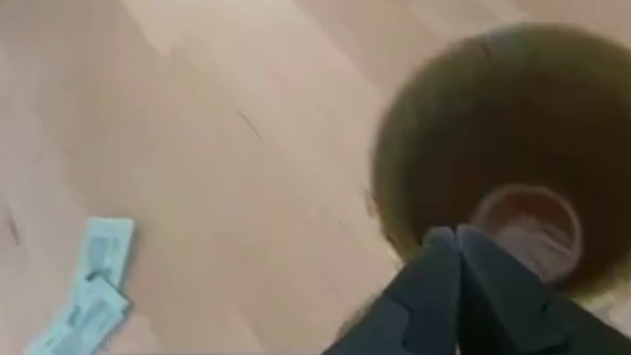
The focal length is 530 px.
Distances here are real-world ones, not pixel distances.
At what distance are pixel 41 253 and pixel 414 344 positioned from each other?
0.352 metres

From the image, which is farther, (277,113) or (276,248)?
(277,113)

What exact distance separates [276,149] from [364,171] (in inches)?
2.33

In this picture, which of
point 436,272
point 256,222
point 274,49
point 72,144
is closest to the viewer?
point 436,272

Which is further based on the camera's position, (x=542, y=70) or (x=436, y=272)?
(x=542, y=70)

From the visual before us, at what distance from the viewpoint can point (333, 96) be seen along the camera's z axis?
323mm

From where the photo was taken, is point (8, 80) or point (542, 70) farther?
point (8, 80)

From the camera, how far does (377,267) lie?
27.6cm

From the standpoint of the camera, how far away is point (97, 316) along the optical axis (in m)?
0.328

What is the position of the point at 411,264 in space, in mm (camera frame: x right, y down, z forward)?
(16, 15, 88)

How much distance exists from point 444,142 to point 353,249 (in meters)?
0.102

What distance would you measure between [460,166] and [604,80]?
0.232 feet

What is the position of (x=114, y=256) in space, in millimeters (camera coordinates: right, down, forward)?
(-119, 47, 339)

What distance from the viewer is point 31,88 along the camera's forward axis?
424 mm

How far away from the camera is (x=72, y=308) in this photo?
338 millimetres

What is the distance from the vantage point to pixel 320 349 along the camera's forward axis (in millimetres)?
272

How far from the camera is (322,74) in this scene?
0.333m

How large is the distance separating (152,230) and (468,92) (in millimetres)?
222

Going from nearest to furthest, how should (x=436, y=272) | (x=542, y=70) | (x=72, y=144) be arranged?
(x=436, y=272)
(x=542, y=70)
(x=72, y=144)

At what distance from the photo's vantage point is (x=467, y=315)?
8.3 centimetres

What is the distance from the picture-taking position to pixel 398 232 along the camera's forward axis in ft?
0.561

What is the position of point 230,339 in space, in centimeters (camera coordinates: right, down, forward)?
(-4.4, 8.6, 29.3)

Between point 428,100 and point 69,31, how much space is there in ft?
1.132
